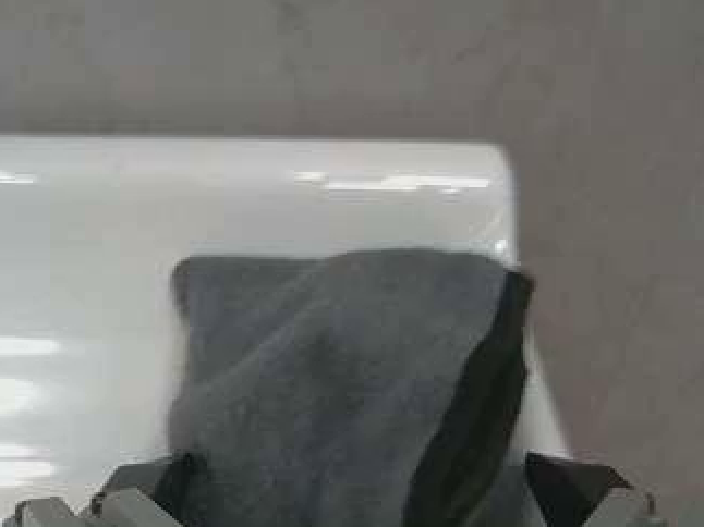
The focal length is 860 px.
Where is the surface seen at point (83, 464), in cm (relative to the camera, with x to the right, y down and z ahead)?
(-8.1, 6.1, 25.2)

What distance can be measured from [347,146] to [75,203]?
0.085 metres

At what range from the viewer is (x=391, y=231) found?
258 millimetres

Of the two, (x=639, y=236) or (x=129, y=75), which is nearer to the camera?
(x=129, y=75)

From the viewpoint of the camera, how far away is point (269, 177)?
256 millimetres

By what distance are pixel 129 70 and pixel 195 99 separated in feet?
0.071

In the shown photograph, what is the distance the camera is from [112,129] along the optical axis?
0.269 meters

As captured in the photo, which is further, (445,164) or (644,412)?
(644,412)

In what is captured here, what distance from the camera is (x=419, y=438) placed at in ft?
0.601

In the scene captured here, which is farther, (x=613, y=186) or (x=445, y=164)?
(x=613, y=186)

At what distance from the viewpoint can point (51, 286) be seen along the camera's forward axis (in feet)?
0.844

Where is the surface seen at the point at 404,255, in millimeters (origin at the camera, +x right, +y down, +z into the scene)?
(14, -2, 238)

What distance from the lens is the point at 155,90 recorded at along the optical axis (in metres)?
0.262

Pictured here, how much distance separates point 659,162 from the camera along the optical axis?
30.5 centimetres

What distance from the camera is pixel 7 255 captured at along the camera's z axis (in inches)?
9.91

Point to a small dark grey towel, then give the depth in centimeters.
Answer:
(341,384), 19.9 centimeters

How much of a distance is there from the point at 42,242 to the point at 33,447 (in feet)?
0.203

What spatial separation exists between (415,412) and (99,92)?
14.6 cm
